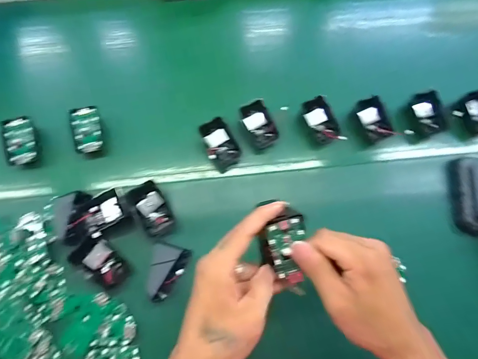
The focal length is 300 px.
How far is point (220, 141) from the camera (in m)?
0.439
